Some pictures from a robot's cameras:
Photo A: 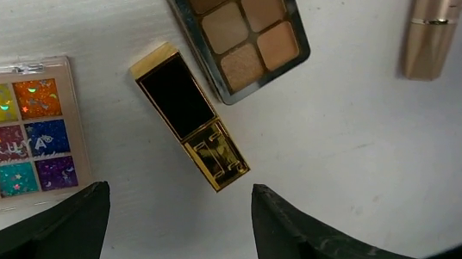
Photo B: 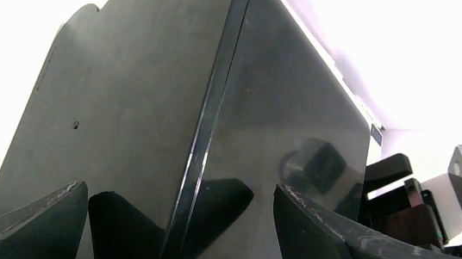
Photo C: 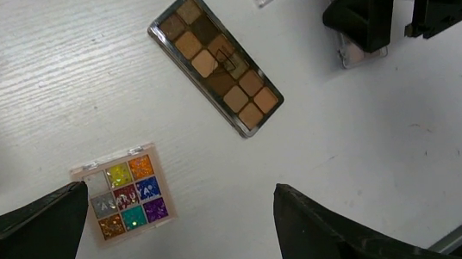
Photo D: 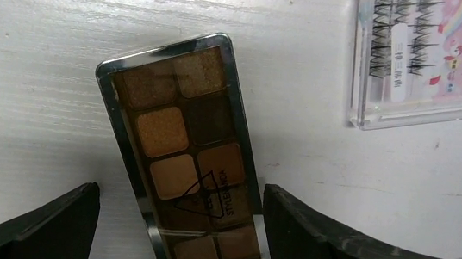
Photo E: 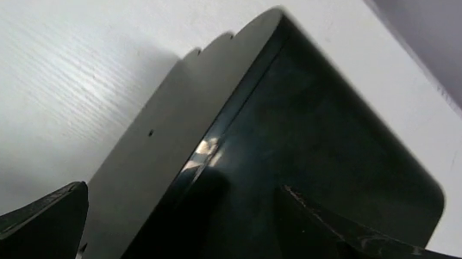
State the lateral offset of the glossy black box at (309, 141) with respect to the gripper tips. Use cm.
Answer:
7.1 cm right.
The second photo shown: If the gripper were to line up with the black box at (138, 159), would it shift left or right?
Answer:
Left.
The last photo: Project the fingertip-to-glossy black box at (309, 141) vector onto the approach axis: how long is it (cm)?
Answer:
About 4.2 cm.
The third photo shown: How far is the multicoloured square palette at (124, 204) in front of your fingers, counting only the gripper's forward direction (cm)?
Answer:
About 6.2 cm.
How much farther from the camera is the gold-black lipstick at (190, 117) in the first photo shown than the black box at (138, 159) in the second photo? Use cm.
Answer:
2.6 cm.
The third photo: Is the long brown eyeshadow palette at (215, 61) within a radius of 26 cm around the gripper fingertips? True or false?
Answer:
True.
